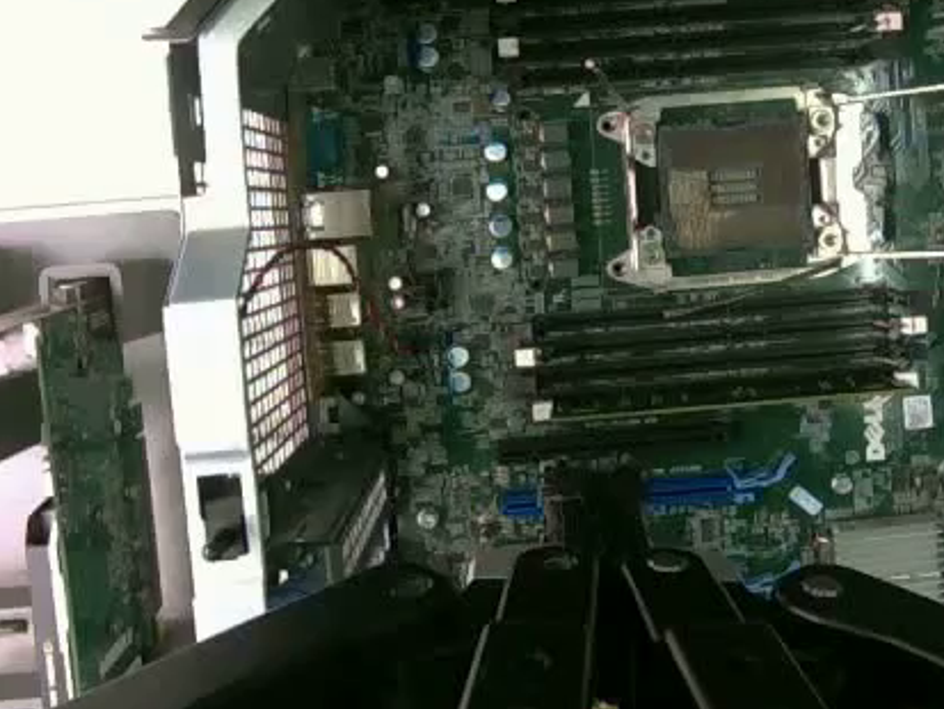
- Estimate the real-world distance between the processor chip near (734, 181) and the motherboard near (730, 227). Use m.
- 0.018 m
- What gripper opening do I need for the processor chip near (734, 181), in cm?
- 5.7 cm
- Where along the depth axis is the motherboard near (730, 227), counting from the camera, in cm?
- 35.0 cm
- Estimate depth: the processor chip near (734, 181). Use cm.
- 34.9 cm
